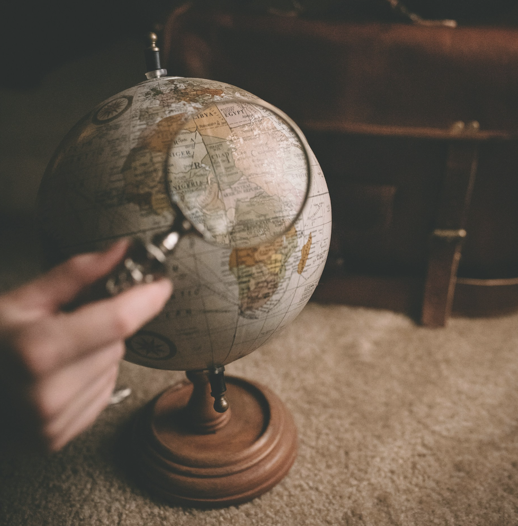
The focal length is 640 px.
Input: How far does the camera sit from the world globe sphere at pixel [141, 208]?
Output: 35.1 cm.
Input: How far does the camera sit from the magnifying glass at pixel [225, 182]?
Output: 35.8 cm.
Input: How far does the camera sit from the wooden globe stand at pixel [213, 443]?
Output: 46.2 cm.
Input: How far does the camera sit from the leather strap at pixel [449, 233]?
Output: 64.0 cm.
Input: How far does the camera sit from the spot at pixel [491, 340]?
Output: 64.8 cm.
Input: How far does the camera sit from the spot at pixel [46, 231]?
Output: 38.0 cm.
